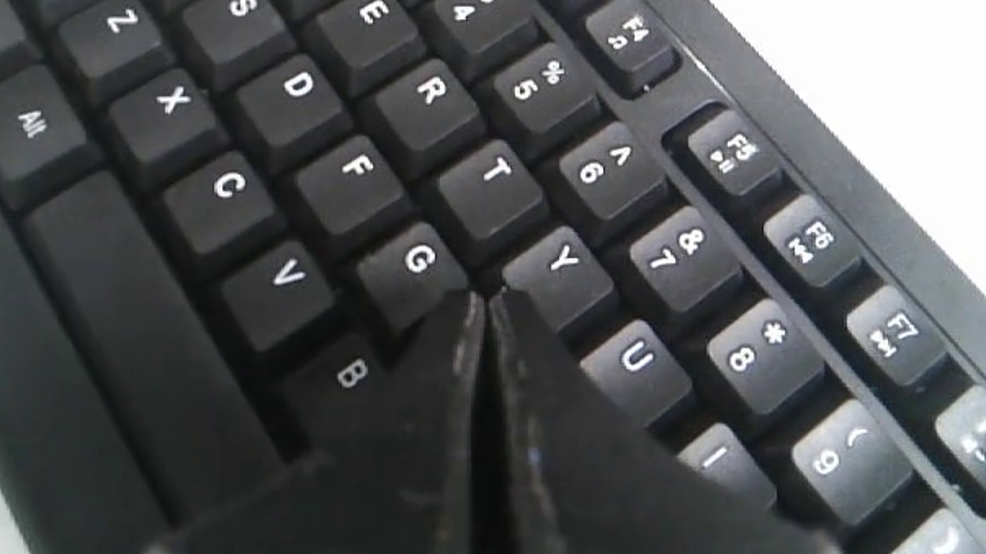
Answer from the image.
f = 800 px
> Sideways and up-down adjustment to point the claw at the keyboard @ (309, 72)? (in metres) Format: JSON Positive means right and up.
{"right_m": -0.030, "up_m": 0.040}
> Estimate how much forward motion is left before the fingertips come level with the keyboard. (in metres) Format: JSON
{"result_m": 0.038}
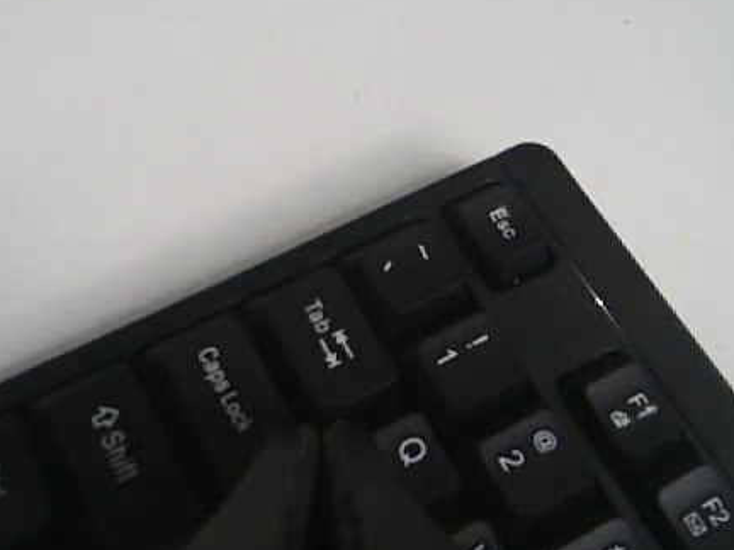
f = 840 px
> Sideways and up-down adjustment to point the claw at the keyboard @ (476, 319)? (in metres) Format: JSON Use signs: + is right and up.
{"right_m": 0.027, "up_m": 0.020}
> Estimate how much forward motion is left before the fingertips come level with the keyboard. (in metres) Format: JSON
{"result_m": 0.029}
